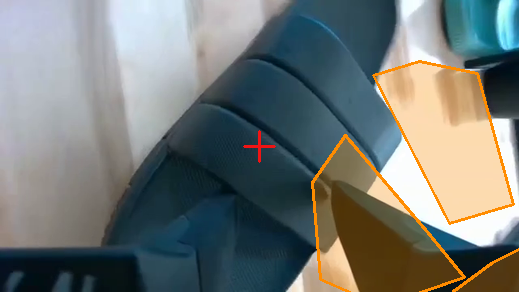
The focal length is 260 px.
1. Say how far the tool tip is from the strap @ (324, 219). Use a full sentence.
The strap @ (324, 219) is located 17 mm from the end effector's fingertips.
